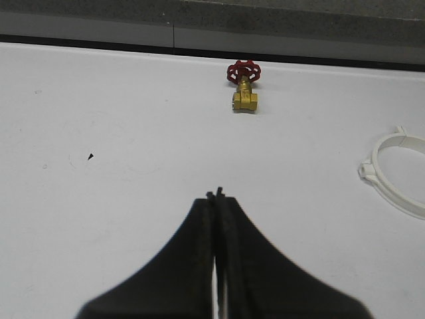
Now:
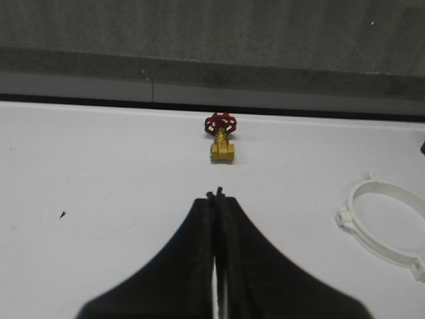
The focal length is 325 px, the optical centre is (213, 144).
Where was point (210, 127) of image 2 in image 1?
[232, 75]
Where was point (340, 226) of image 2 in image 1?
[362, 178]
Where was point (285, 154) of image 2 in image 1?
[310, 105]
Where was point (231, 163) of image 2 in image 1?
[253, 112]
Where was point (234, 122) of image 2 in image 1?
[257, 70]
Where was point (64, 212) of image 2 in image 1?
[92, 155]
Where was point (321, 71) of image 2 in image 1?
[354, 15]
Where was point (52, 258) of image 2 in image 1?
[81, 198]
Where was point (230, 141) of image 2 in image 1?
[253, 90]
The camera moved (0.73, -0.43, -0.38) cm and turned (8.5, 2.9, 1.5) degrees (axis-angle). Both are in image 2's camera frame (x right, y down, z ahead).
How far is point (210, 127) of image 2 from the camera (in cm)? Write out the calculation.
Match in image 1: (232, 75)
Lens distortion: small
Without the rotation = (232, 75) rotated by (-8.5, -2.9, -1.5) degrees = (214, 124)
Shift in x = 214 - 210 = 4 px, too small to triangulate
Depth by eye ≈ 51.8 cm
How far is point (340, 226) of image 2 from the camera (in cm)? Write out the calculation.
Match in image 1: (362, 178)
Lens distortion: small
Without the rotation = (362, 178) rotated by (-8.5, -2.9, -1.5) degrees = (348, 223)
Shift in x = 348 - 340 = 8 px, too small to triangulate
Depth by eye ≈ 41.3 cm
